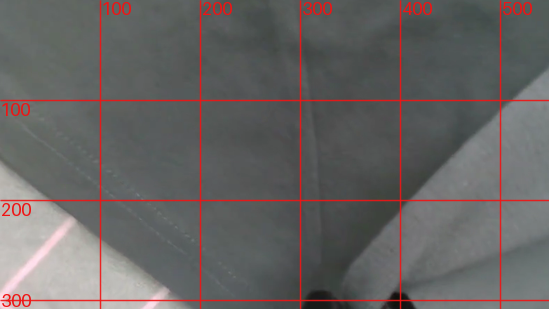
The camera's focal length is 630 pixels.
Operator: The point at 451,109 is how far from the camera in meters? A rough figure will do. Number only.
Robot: 0.19
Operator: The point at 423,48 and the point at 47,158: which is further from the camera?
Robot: point at 47,158
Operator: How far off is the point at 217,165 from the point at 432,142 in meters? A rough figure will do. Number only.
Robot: 0.07
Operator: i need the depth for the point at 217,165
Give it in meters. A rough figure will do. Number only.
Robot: 0.21
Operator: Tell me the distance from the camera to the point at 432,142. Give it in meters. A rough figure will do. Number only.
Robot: 0.19
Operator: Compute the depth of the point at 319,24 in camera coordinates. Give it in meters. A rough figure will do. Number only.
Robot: 0.19
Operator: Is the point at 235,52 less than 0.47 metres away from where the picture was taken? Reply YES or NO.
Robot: YES
